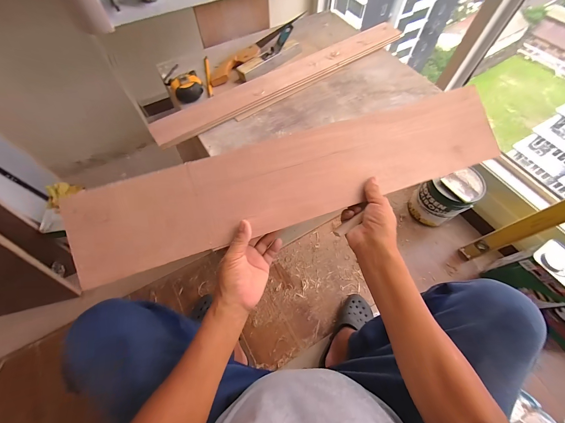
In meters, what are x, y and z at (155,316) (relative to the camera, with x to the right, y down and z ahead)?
(-0.226, 0.186, 0.434)

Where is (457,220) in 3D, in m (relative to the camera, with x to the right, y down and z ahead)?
(0.703, 0.038, 0.985)

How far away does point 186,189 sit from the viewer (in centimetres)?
39.5

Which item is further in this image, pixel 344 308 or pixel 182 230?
pixel 344 308

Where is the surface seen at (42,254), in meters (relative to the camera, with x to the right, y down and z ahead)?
(-0.743, 0.134, 0.756)

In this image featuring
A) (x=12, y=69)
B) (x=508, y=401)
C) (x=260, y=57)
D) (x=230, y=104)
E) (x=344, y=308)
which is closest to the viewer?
(x=508, y=401)

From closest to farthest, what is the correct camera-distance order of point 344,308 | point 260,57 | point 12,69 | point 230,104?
point 230,104, point 260,57, point 344,308, point 12,69

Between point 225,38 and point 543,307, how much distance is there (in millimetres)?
1294

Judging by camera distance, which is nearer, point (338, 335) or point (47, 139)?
point (338, 335)

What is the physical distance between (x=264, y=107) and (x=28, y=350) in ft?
3.470

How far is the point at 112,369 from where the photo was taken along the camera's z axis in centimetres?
37.4

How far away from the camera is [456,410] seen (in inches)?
11.68

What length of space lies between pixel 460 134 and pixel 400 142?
0.127 metres

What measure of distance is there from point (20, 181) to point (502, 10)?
1575mm

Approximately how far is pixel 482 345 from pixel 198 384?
0.419 metres

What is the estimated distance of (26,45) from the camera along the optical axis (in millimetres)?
1008

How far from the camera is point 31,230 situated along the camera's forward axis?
0.740 meters

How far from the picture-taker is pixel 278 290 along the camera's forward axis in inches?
34.48

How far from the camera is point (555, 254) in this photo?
69.5 centimetres

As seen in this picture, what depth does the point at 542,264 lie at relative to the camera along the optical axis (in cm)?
68.5

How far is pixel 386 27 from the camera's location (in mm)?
734

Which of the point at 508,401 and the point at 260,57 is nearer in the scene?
the point at 508,401

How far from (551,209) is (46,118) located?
74.88 inches
